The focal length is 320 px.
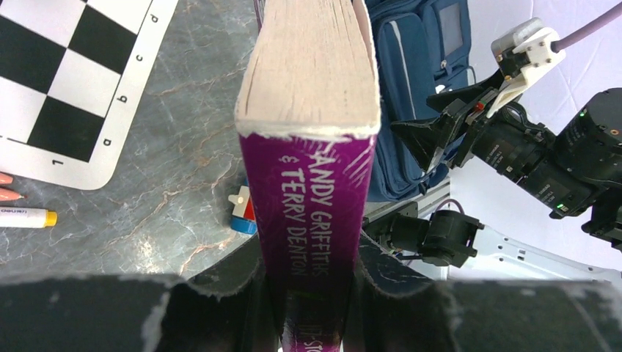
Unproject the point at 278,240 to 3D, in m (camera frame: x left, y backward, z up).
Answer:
(0.009, -0.073, -0.014)

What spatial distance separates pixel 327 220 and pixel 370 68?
0.032m

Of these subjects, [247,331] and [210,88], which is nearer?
[247,331]

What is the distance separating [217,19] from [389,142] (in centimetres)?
25.7

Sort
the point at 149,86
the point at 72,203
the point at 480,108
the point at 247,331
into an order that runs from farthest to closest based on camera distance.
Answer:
the point at 480,108
the point at 149,86
the point at 72,203
the point at 247,331

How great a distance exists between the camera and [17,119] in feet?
0.689

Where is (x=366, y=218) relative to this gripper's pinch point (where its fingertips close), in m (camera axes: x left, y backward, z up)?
(-0.088, -0.392, -0.053)

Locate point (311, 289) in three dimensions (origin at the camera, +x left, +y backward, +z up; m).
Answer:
(0.001, -0.087, -0.031)

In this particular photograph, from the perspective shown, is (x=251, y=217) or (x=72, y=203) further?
(x=251, y=217)

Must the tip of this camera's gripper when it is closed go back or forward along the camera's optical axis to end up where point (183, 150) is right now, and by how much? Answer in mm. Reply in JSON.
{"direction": "forward", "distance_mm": 147}

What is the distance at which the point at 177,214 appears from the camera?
29.8 cm

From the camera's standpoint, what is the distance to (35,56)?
0.700 feet

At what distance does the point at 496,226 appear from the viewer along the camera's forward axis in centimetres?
77.3

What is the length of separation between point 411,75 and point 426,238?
0.260m

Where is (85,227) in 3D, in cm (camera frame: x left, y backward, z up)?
(17.9, -24.4, -3.9)

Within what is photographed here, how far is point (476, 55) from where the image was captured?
72.4cm

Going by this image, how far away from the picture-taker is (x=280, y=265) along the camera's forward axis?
0.260 ft

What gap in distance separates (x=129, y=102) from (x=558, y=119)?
2.513 feet

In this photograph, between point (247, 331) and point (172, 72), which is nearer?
point (247, 331)

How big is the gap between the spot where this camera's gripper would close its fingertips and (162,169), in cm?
19.4

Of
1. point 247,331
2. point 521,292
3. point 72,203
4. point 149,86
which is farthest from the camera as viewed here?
point 149,86

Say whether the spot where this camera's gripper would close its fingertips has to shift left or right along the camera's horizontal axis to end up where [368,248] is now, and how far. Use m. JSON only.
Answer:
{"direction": "right", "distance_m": 0.018}

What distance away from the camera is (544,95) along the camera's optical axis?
0.657 m

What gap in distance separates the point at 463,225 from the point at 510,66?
0.994ft

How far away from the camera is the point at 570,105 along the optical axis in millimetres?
633

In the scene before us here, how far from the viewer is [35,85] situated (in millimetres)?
215

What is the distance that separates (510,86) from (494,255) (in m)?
0.289
